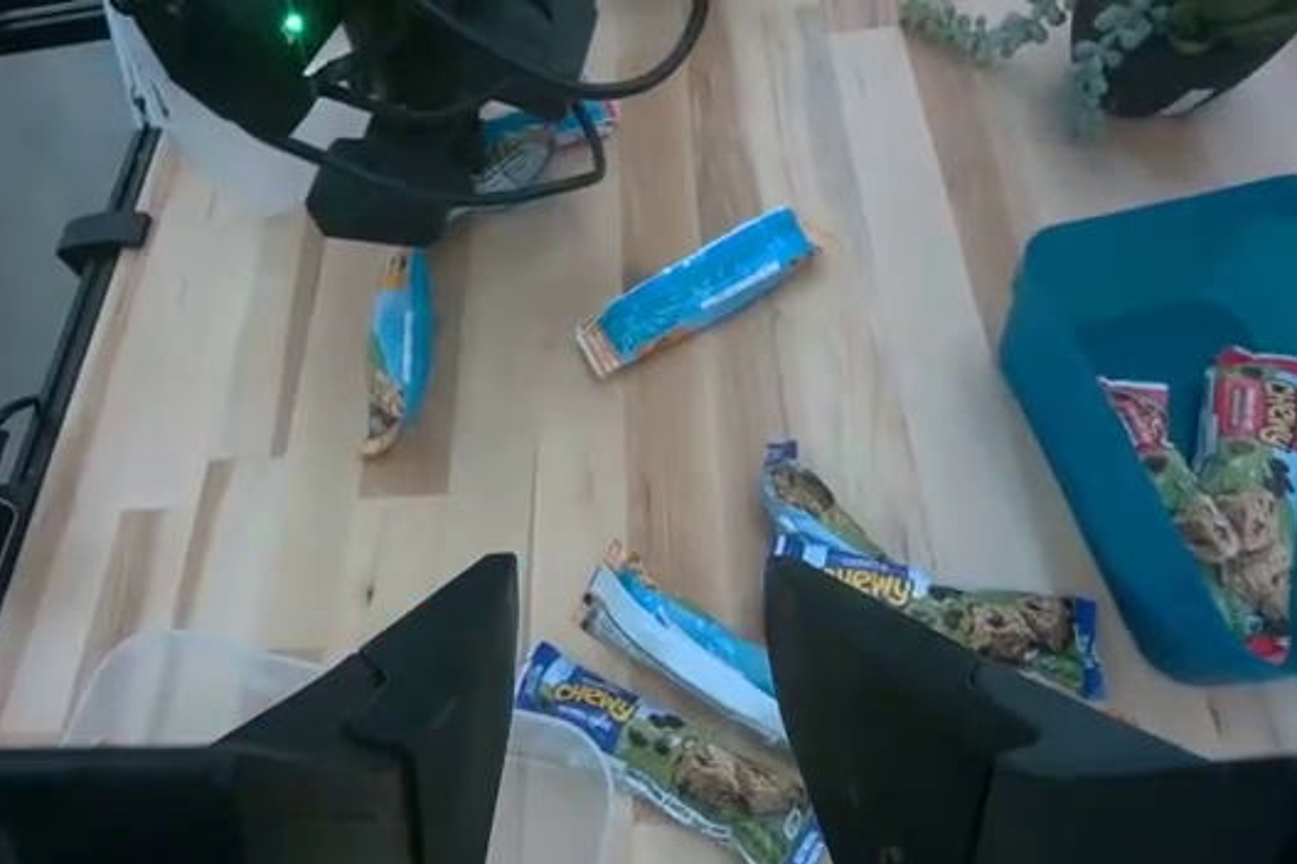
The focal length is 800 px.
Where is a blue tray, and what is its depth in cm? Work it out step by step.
Location: (1167, 281)
Endpoints: (1175, 203), (1175, 678)
Apparent size = 678 - 203 = 475 px
Physical size ~ 19.2 cm
Distance = focal length * physical size / apparent size = 800 * 19.2 / 475 = 32.3 cm
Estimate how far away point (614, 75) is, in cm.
51.0
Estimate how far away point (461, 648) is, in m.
0.08
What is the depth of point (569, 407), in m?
0.40
